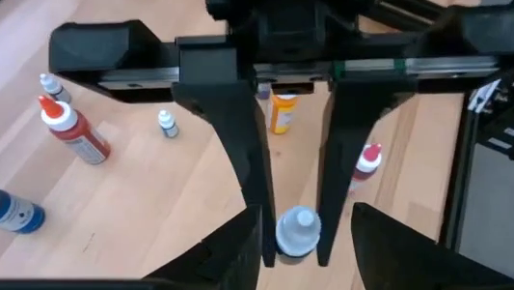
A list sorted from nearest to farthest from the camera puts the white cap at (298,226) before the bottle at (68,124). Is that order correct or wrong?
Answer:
correct
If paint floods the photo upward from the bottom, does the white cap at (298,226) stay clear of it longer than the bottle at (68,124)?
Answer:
no
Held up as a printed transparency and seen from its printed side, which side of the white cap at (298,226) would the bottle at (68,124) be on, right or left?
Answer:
left
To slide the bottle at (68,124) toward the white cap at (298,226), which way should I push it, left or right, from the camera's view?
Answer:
right
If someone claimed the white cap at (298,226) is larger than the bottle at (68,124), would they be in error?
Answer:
yes
